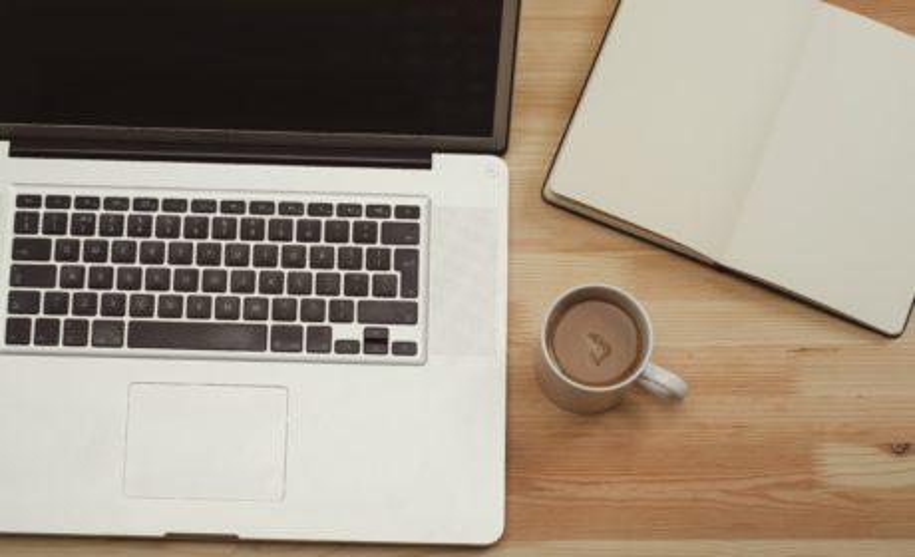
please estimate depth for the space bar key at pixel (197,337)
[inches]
43.3 in
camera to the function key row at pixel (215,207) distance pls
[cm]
111.8 cm
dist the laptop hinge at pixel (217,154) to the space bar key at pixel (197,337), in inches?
5.2 in
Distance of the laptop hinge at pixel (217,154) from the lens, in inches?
44.5 in
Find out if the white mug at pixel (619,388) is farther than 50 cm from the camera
yes
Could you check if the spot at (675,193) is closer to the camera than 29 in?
no
